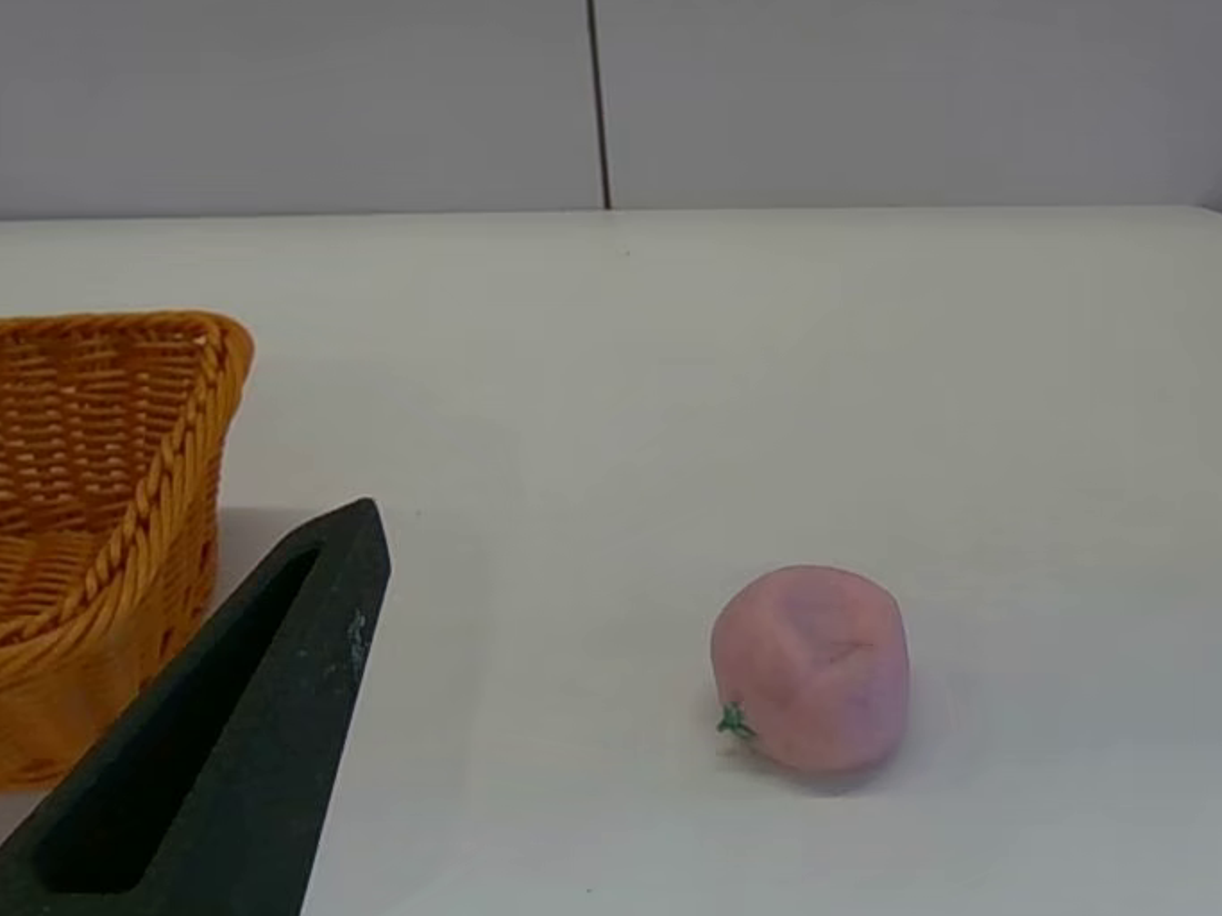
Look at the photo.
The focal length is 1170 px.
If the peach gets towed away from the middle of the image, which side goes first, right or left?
right
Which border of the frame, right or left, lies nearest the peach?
right
